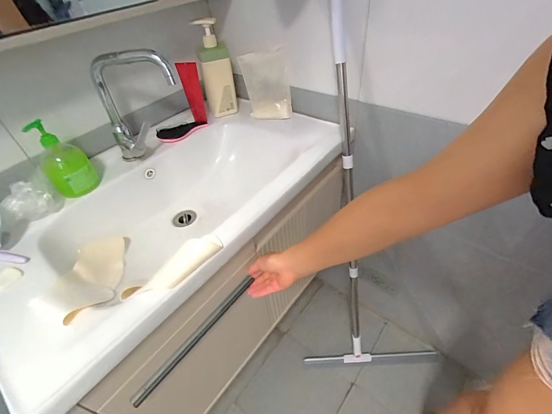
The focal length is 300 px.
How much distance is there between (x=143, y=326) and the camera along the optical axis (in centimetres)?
42.8

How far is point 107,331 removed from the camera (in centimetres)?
41.7

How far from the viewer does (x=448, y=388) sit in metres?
0.965

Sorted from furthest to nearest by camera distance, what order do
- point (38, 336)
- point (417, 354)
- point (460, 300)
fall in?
point (417, 354) > point (460, 300) > point (38, 336)

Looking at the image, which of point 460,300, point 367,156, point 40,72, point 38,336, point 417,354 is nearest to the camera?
point 38,336

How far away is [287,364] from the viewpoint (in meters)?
1.057

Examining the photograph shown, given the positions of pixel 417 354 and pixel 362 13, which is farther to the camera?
pixel 417 354

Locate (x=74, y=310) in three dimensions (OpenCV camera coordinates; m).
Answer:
(-0.289, 0.149, 0.425)

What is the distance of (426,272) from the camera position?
2.986 ft

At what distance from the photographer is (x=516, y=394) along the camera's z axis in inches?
19.37

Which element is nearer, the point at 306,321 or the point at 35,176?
the point at 35,176

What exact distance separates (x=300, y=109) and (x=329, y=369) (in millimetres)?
875

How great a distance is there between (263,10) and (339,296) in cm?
97.7

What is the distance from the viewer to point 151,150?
0.750m

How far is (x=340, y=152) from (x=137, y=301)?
538mm

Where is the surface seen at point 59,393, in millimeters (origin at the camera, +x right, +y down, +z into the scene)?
(-263, 226, 360)

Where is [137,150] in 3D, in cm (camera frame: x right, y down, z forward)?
(-31.3, -12.8, 66.7)

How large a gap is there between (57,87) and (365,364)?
117.3cm

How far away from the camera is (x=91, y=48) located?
546 mm

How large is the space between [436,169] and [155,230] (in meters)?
0.637

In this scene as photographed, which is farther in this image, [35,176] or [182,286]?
[35,176]

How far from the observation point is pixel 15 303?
0.446m

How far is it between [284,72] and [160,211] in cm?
47.8
